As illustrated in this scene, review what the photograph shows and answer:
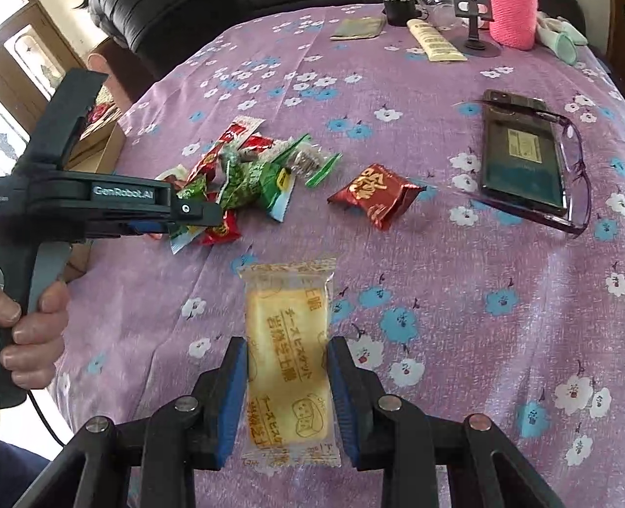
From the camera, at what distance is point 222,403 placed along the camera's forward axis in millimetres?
76

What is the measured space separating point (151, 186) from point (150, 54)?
108.4 centimetres

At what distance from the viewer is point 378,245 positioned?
0.662ft

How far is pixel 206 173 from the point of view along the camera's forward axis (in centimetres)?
26.1

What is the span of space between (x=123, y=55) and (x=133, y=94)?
229mm

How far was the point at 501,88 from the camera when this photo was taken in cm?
25.8

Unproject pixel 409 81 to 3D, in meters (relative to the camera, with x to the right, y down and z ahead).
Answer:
(0.116, -0.200, 0.299)

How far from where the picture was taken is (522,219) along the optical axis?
17.9cm

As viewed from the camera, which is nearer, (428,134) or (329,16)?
(428,134)

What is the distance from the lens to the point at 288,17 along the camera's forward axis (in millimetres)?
570

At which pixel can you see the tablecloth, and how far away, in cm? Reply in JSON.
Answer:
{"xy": [511, 253], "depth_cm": 16.8}

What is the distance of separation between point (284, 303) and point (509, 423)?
0.140 meters

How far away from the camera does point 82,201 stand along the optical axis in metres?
0.114

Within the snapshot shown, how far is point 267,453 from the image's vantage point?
0.371 feet

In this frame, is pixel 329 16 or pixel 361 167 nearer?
pixel 361 167

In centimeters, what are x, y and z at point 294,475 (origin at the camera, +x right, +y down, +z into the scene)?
(-0.7, 12.1, 13.4)

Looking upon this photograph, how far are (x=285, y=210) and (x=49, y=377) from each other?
0.691ft

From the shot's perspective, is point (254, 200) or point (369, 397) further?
point (254, 200)
